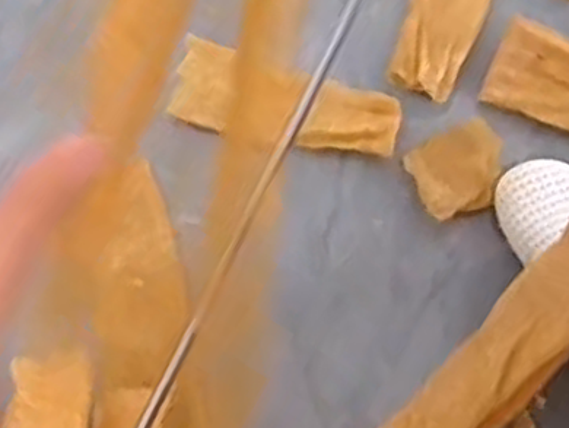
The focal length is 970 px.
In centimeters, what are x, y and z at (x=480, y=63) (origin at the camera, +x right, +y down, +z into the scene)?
(18.0, -13.7, 87.4)

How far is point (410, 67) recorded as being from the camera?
2.781 feet

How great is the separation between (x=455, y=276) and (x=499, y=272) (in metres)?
0.037

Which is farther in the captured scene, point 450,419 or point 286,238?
point 286,238

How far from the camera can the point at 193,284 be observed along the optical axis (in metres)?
0.811

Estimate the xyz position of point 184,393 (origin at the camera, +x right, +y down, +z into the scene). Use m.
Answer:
(-0.078, 0.142, 0.782)

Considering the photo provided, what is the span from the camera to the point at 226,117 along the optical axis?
865 mm

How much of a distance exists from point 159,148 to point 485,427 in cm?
36.4

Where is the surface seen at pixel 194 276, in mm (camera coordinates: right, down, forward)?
(-74, 52, 814)

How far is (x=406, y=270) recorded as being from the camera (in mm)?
828

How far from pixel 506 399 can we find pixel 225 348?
23.7 cm

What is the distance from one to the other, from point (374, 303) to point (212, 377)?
0.148m

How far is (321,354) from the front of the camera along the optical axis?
807mm

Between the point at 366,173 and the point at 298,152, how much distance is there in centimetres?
6.3

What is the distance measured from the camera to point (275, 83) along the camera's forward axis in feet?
2.862

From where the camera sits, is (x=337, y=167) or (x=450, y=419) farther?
(x=337, y=167)

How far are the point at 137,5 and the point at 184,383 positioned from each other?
0.477 m

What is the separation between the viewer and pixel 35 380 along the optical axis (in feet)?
2.219

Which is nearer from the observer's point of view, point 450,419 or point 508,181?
point 450,419

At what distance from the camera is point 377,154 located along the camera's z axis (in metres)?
0.825

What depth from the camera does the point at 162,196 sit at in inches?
32.89
